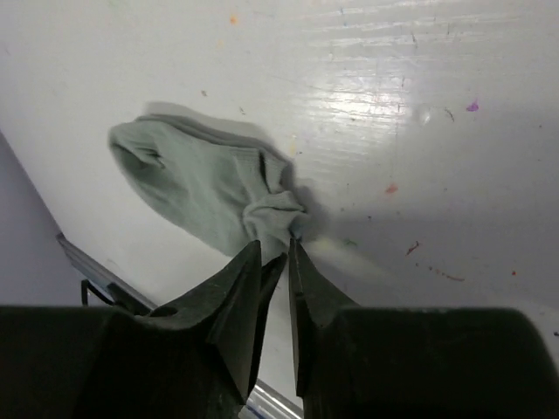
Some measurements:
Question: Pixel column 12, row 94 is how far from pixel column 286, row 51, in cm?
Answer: Straight line: 39.7 centimetres.

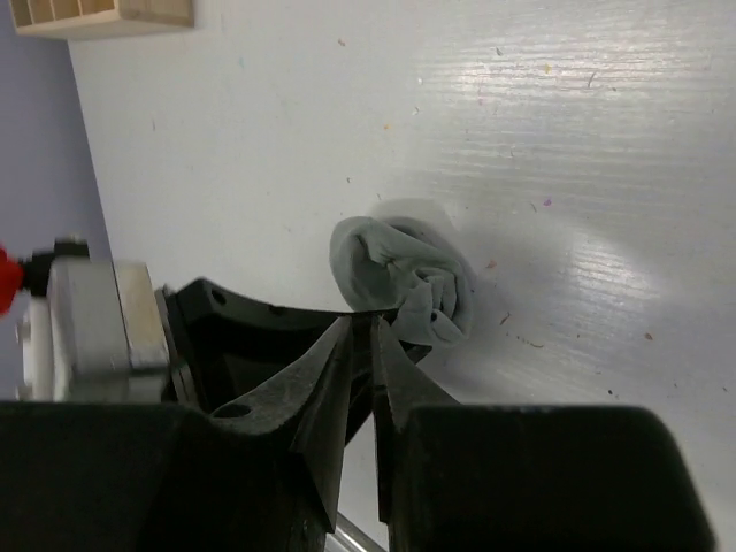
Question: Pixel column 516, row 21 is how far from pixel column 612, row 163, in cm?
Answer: Straight line: 7.0 centimetres.

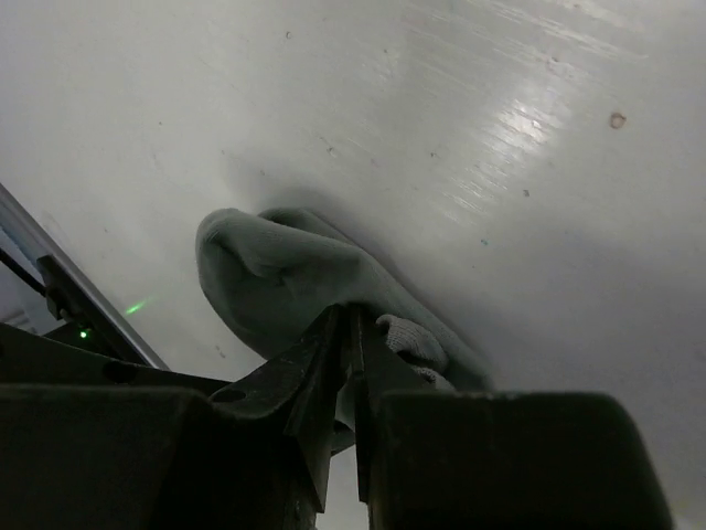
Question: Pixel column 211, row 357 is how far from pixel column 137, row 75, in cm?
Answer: Straight line: 15.7 centimetres.

